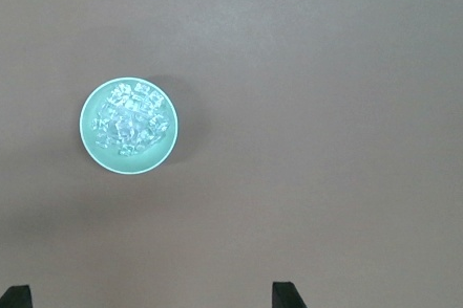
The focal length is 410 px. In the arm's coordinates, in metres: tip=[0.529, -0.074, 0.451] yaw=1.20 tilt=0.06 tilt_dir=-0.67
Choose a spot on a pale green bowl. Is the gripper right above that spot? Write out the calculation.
Pale green bowl: pixel (95, 147)
Where the gripper would land: (174, 136)
Offset right in the image: about -0.113 m
Offset up in the image: about -0.018 m
Image right, in the arm's axes = (cos(yaw), sin(yaw)) = (cos(1.20), sin(1.20)) = (0.362, 0.932)
Image up, in the arm's axes = (-sin(yaw), cos(yaw)) = (-0.932, 0.362)
Move = offset right * image right + offset up * image up = -0.113 * (0.362, 0.932) + (-0.018) * (-0.932, 0.362) = (-0.024, -0.112) m
Goal = tip + move = (0.529, -0.074) + (-0.024, -0.112) = (0.505, -0.186) m
Distance to move = sqrt((-0.024)^2 + (-0.112)^2) = 0.115 m
Lined up (within 0.02 m)? 0.115 >= 0.02, so no
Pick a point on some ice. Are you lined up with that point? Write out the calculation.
Ice: pixel (130, 119)
Where the gripper would land: (174, 136)
Offset right in the image: about -0.062 m
Offset up in the image: about 0.020 m
Image right, in the arm's axes = (cos(yaw), sin(yaw)) = (cos(1.20), sin(1.20)) = (0.362, 0.932)
Image up, in the arm's axes = (-sin(yaw), cos(yaw)) = (-0.932, 0.362)
Move = offset right * image right + offset up * image up = -0.062 * (0.362, 0.932) + 0.020 * (-0.932, 0.362) = (-0.041, -0.051) m
Goal = tip + move = (0.529, -0.074) + (-0.041, -0.051) = (0.488, -0.125) m
Distance to move = sqrt((-0.041)^2 + (-0.051)^2) = 0.065 m
Lined up (within 0.02 m)? 0.065 >= 0.02, so no
